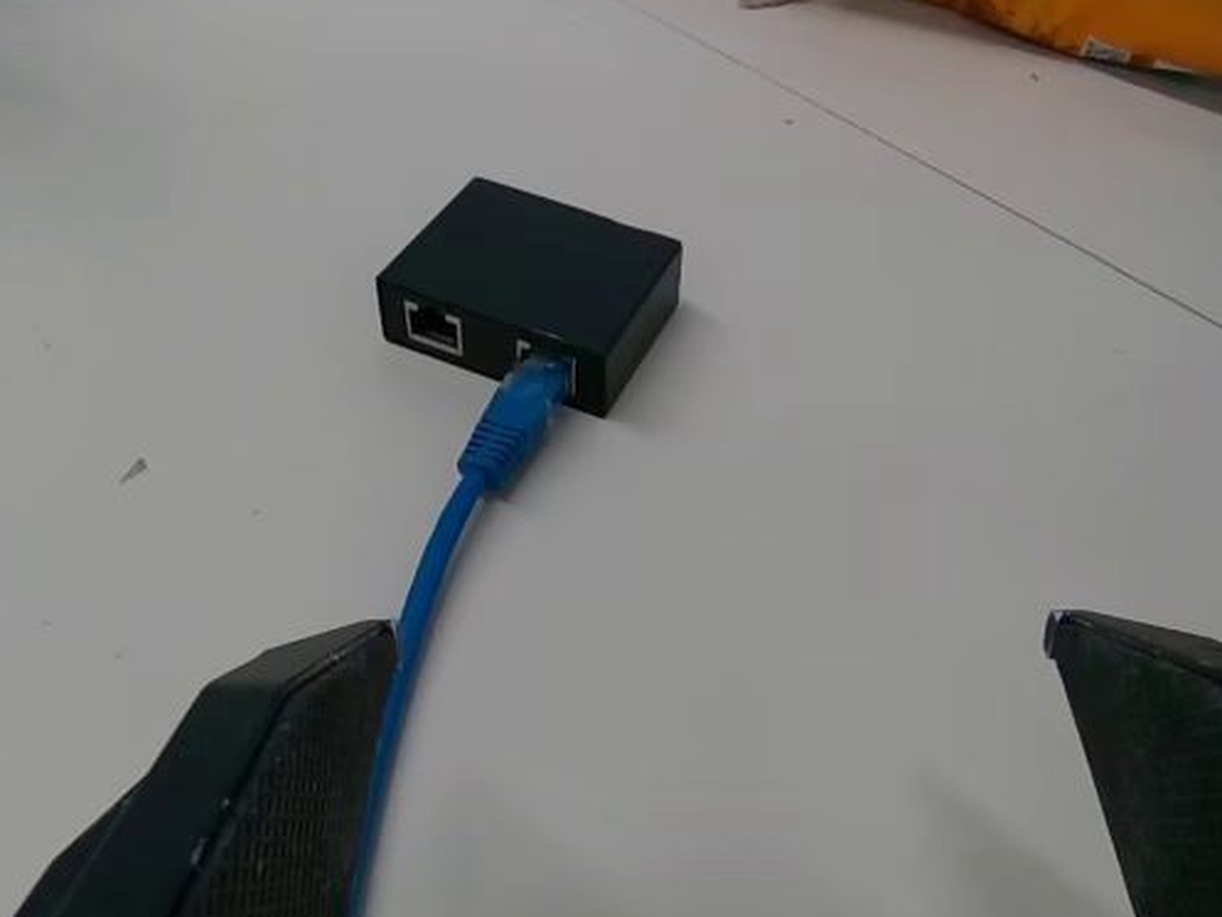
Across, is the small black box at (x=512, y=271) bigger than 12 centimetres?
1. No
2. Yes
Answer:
1. No
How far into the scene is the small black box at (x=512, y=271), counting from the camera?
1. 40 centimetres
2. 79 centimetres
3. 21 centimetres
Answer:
3. 21 centimetres
